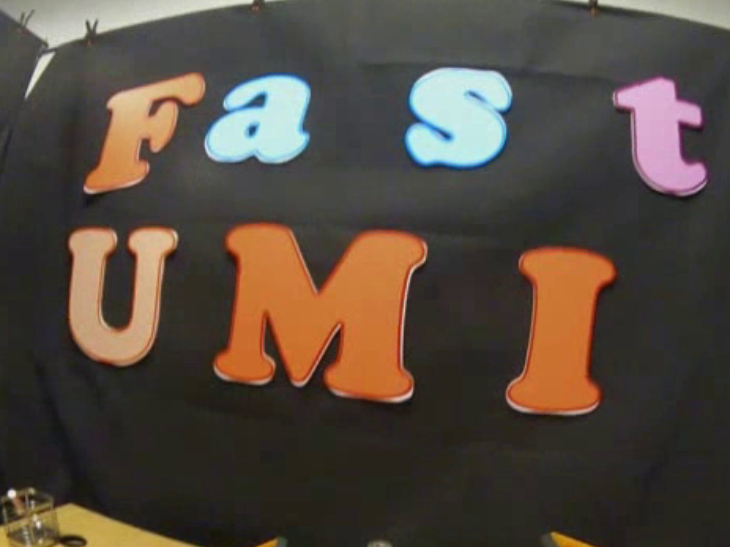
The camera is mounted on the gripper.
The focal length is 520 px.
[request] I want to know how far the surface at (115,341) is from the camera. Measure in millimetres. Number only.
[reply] 881
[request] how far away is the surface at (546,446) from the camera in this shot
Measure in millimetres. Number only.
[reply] 749
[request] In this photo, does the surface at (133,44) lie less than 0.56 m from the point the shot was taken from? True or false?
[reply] False
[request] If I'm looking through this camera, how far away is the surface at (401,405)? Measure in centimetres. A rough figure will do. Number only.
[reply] 81
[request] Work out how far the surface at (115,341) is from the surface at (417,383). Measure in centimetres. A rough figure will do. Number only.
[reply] 58
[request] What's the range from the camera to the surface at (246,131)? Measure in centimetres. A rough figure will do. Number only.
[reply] 97
